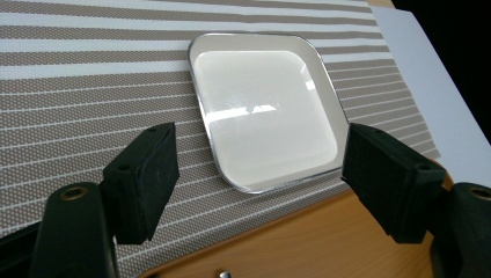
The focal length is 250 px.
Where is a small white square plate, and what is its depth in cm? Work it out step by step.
Position in the image: (275, 119)
Edge pixels: (250, 33), (293, 181)
Size in pixels = sqrt((293 - 250)^2 + (181 - 33)^2) = 154 px
Real size ≈ 15.2 cm
Distance from the camera = focal length * real size / size in pixels = 250 * 15.2 / 154 = 24.7 cm
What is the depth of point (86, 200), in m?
0.066
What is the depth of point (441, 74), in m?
0.416
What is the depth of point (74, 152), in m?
0.173
